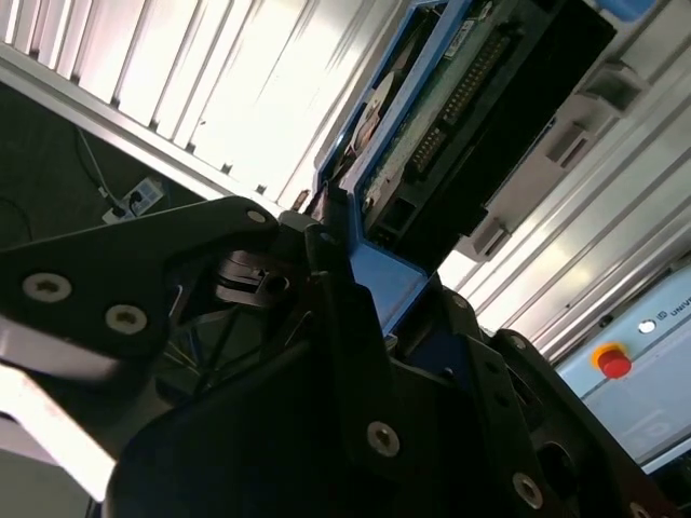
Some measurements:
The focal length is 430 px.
Tell me how far into the scene the spot at pixel [76, 151] sits, measured from the camera. Round it. Write numbers in words.
Answer:
Fifty-one inches.
Distance from camera: which is greater, the spot at pixel [173, 35] or the spot at pixel [66, 368]?
Answer:
The spot at pixel [173, 35].
If I'm looking through this camera, how far away is the spot at pixel [571, 344]? Round it. Write numbers in words.
Answer:
Twenty inches.
